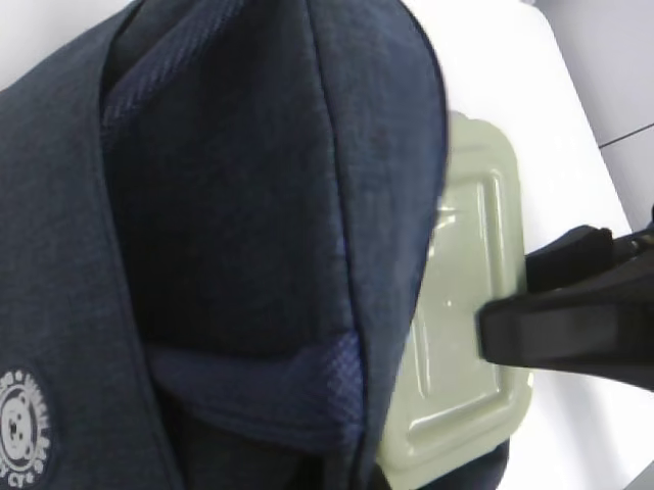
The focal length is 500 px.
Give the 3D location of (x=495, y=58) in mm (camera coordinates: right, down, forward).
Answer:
(208, -211, 627)

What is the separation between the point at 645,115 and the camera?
0.625 metres

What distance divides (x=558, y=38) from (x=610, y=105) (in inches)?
5.10

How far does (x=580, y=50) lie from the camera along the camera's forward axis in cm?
68.9

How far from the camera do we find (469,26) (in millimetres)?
620

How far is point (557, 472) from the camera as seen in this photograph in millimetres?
426

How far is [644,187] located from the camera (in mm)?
636

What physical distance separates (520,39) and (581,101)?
0.392 feet

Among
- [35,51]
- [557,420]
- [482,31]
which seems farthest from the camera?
[482,31]

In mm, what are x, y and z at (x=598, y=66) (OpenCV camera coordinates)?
(357, -213, 669)

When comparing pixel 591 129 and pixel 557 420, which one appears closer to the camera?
pixel 557 420

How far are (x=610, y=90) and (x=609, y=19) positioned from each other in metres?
0.091

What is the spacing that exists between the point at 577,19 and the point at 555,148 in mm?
206

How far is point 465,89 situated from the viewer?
1.860 ft

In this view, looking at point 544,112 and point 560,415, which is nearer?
point 560,415

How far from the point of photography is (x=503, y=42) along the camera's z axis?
65.3cm

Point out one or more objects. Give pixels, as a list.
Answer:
- bag fabric (226, 204)
- box lid (465, 307)

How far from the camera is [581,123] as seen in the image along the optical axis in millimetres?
689
